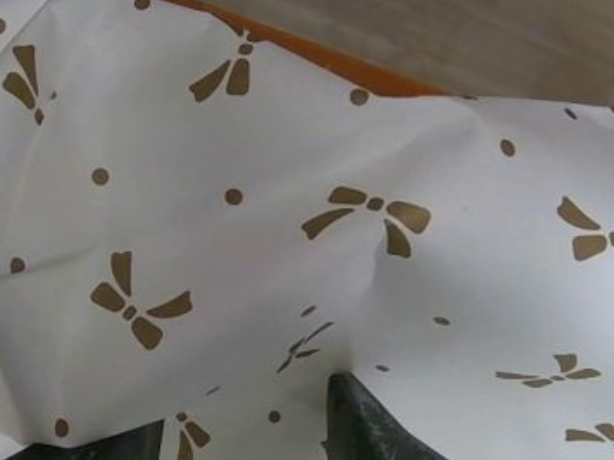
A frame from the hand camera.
Please report the distance between the lens and the point at x=418, y=24.
A. 48.3 cm
B. 75.0 cm
C. 31.2 cm
D. 20.1 cm
D. 20.1 cm
Camera distance of the point at x=338, y=383?
A. 3.0 cm
B. 5.0 cm
C. 13.7 cm
D. 8.2 cm
C. 13.7 cm
Camera distance of the point at x=111, y=155?
A. 26.5 cm
B. 13.1 cm
C. 109.0 cm
D. 53.8 cm
B. 13.1 cm
Find the depth of the point at x=423, y=354.
A. 14.8 cm
B. 9.5 cm
C. 6.1 cm
A. 14.8 cm
How far is the point at x=599, y=55 from me, looking through this camera?
A. 23.7 cm
B. 46.8 cm
A. 23.7 cm
